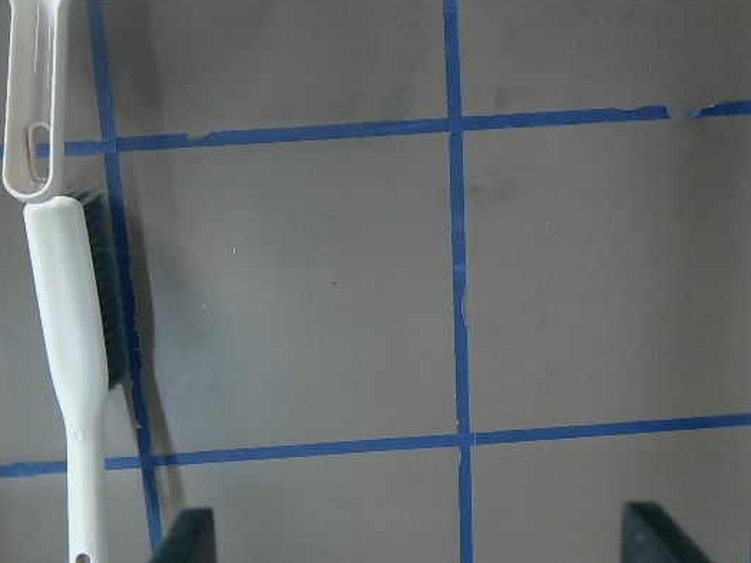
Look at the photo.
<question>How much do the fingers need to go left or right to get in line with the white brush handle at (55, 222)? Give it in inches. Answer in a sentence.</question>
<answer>I need to move sideways to line up with the white brush handle at (55, 222), and the move is 8.2 inches to the left.</answer>
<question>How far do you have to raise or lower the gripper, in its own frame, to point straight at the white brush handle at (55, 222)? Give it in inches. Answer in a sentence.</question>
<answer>From the hand camera's perspective, the white brush handle at (55, 222) is offset from the gripper centerline by 2.7 inches up.</answer>
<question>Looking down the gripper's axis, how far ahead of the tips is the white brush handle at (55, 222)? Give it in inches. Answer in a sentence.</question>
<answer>The axial distance from the jaws to the white brush handle at (55, 222) is 10.5 inches.</answer>
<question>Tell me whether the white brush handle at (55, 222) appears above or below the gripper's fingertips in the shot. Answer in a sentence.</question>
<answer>The white brush handle at (55, 222) appears above the gripper's fingertips in the shot.</answer>
